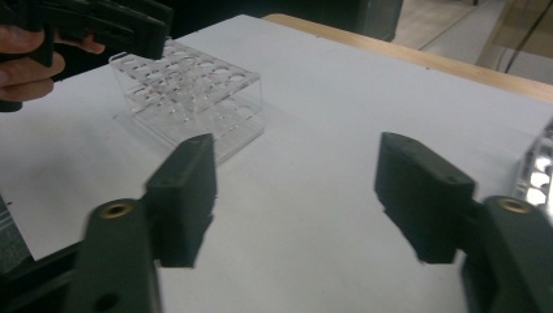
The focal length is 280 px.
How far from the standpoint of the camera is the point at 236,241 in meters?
0.226

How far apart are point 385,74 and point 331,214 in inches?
10.32

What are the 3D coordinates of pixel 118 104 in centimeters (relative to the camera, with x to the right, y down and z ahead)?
(-21.0, -6.8, 37.4)

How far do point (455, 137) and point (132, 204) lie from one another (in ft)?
1.093

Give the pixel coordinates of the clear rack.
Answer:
(197, 91)

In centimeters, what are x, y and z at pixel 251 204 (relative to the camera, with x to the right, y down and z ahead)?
(-2.2, 4.2, 25.2)

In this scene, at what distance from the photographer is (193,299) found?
0.641ft

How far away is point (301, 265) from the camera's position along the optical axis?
0.210 metres

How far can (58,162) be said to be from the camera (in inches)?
11.72

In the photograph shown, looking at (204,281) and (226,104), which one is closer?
(204,281)

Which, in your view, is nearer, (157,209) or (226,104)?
(157,209)

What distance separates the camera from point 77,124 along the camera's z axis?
345 mm

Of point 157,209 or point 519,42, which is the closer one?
point 157,209

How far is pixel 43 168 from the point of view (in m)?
0.292

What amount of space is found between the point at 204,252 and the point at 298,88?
10.03 inches

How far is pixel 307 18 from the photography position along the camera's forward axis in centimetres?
138.7

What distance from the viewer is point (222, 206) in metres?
0.252

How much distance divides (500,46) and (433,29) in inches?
46.94
